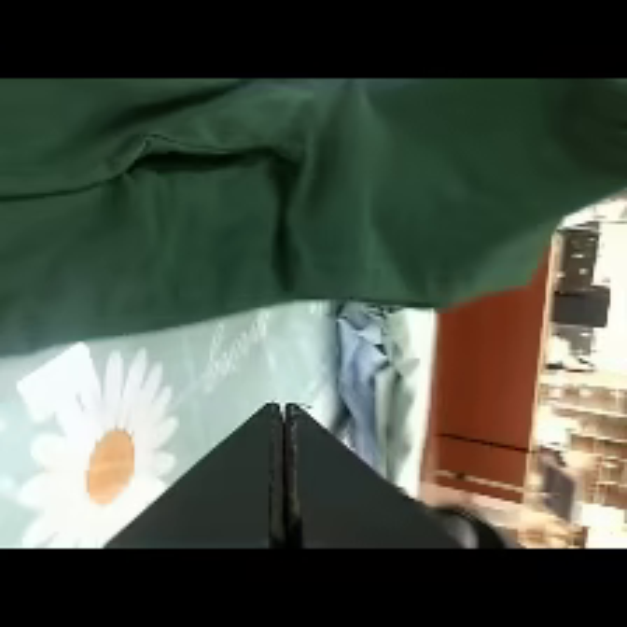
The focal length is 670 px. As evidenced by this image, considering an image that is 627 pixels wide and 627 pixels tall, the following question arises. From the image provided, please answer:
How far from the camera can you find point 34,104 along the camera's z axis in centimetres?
26.7

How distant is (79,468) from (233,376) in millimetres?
154

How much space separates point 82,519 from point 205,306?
5.55 inches

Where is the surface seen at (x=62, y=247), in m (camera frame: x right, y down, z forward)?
(-0.099, -0.033, 0.292)

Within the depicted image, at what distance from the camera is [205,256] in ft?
1.240

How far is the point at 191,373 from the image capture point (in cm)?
40.3

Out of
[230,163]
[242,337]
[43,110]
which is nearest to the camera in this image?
[43,110]

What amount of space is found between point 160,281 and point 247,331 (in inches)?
4.51

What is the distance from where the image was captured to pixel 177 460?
40.1 centimetres

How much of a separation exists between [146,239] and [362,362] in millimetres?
346

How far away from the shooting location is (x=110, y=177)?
0.314 m

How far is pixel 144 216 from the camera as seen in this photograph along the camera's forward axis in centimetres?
33.8

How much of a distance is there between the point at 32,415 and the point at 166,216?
123 millimetres

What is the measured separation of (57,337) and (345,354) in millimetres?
383

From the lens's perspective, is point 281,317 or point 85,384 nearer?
point 85,384

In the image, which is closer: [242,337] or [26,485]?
[26,485]

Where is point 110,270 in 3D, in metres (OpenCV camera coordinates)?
(-0.087, -0.026, 0.323)

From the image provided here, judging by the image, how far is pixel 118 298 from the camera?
0.331m

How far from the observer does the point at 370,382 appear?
2.173 feet

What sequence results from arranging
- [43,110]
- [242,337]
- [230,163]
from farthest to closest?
[242,337], [230,163], [43,110]

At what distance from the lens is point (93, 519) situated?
327mm

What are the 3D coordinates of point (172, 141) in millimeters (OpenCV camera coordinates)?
(-61, -93, 340)

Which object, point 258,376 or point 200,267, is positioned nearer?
point 200,267
